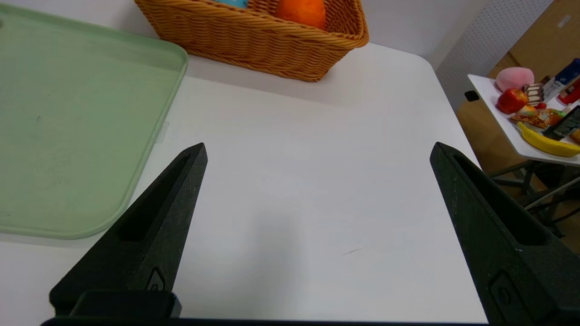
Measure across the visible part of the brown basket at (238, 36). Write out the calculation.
Real span ≈ 25.3 cm
Opposite edges: (168, 40), (368, 40)
Span in the image = 368 - 168 = 200 px
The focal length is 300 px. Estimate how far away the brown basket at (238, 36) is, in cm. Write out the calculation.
Depth = focal length × real span / span in the image = 300 × 25.3 / 200 = 38.0 cm
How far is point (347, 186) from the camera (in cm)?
32.1
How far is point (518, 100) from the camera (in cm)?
97.1
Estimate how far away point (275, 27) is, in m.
0.327
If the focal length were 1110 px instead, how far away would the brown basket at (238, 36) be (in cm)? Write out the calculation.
Depth = focal length × real span / span in the image = 1110 × 25.3 / 200 = 140.4 cm
